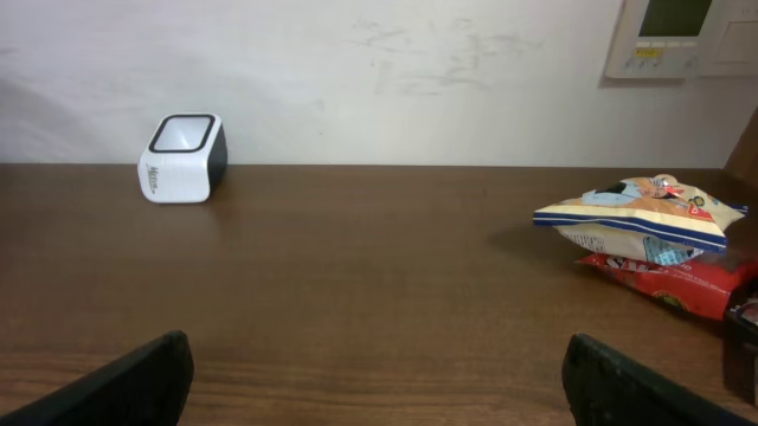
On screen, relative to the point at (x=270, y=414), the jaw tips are higher.
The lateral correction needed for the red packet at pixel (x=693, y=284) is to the right.
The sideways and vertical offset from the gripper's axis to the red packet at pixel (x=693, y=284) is 26.2 centimeters right and 11.5 centimeters down.
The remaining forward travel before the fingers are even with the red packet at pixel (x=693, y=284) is 19.2 centimeters.
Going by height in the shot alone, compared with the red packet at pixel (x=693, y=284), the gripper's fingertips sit lower.
